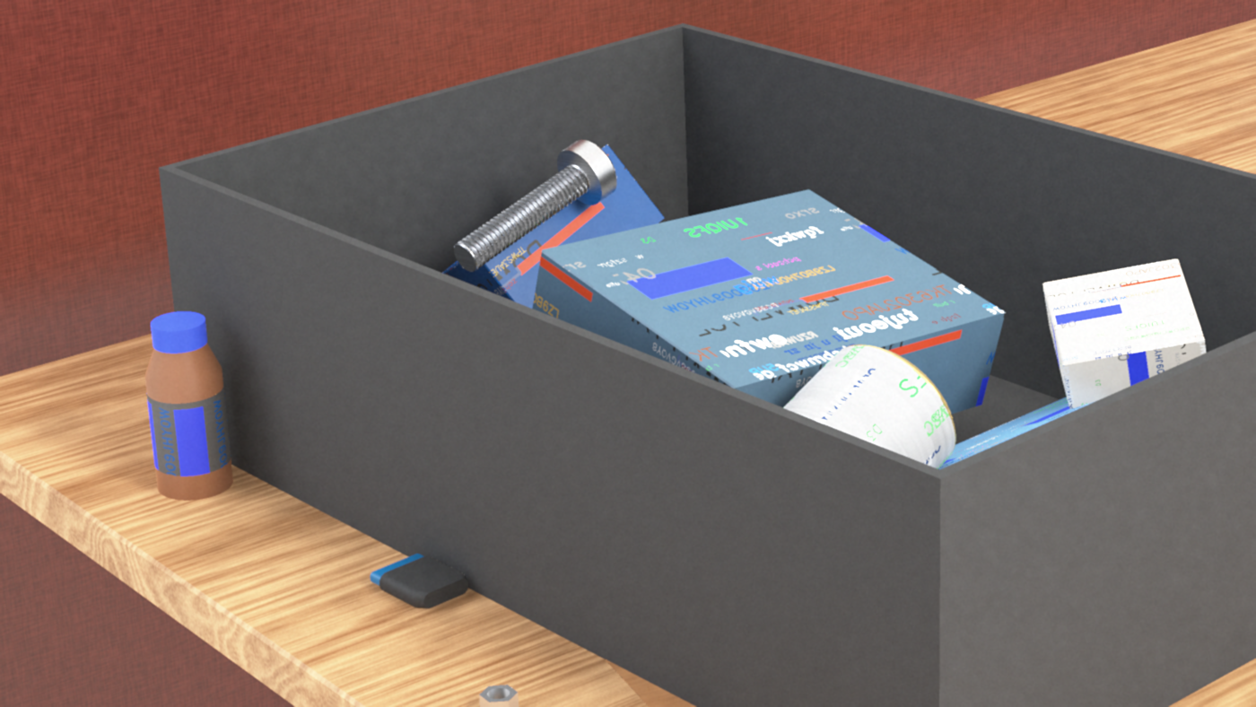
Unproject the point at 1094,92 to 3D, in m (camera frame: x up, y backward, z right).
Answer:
(0.207, -2.197, 0.371)

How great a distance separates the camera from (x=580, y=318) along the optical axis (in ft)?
4.630

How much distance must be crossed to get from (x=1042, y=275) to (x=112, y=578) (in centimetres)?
71.9

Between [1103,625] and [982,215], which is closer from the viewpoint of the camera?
[1103,625]

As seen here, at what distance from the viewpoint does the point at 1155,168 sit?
4.992 feet

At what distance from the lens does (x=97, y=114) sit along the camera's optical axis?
1832mm

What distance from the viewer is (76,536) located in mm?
1559

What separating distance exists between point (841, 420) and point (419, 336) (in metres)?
0.239

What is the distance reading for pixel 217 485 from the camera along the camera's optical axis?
1.554 m

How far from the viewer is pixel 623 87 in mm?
1772

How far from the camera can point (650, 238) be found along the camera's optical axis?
145.8cm

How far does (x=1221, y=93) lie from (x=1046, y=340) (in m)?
0.635

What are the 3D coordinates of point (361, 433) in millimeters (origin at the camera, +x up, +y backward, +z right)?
(-43, -1475, -143)

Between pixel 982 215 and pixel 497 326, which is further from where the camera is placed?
pixel 982 215

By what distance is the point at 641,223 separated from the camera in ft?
5.530

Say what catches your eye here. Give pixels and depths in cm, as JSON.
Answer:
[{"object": "bolt", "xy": [571, 184], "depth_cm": 164.0}]

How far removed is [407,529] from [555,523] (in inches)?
5.31

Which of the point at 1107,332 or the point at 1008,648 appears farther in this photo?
the point at 1107,332
